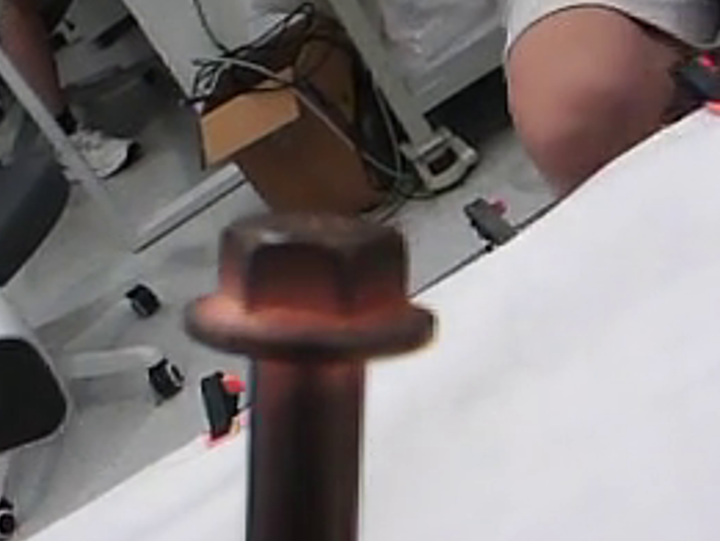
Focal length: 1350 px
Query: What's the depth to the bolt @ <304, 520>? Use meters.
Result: 0.103 meters
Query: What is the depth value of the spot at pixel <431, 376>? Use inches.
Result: 23.4 inches
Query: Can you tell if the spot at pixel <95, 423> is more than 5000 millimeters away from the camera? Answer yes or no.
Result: no
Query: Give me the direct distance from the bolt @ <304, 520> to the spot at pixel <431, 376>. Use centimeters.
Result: 49.3 centimeters
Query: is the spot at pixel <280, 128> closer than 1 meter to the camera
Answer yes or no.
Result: no
